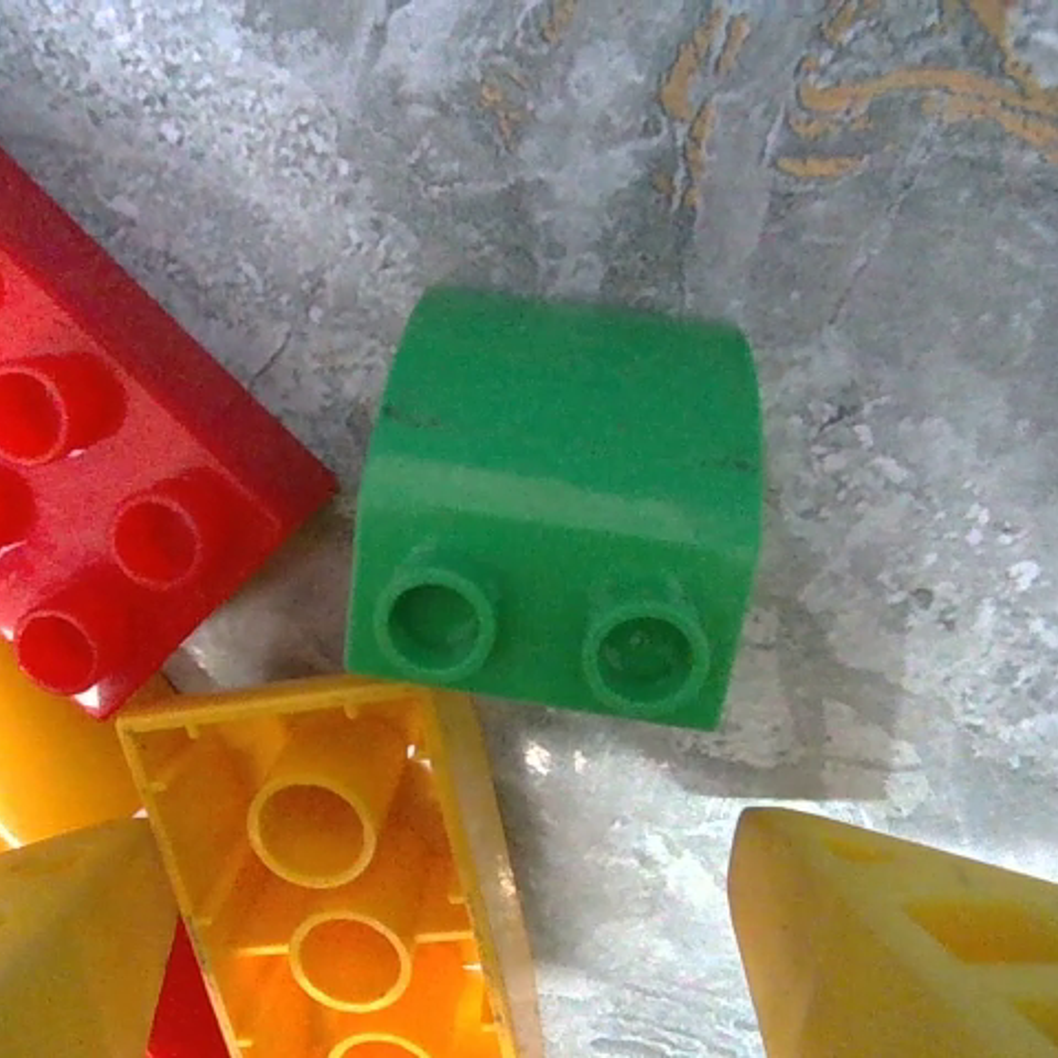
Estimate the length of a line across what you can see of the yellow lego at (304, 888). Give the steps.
Actual span ~ 3.5 cm
Edges: (184, 913), (503, 847)
Apparent span = sqrt((503 - 184)**2 + (913 - 847)**2) = 326 px
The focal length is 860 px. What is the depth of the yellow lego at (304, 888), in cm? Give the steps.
Depth = focal length * actual span / apparent span = 860 * 3.5 / 326 = 9.2 cm
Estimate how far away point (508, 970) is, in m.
0.10
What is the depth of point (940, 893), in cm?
7.1
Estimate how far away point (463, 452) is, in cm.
6.9
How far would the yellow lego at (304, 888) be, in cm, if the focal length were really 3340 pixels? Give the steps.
Depth = focal length * actual span / apparent span = 3340 * 3.5 / 326 = 35.9 cm
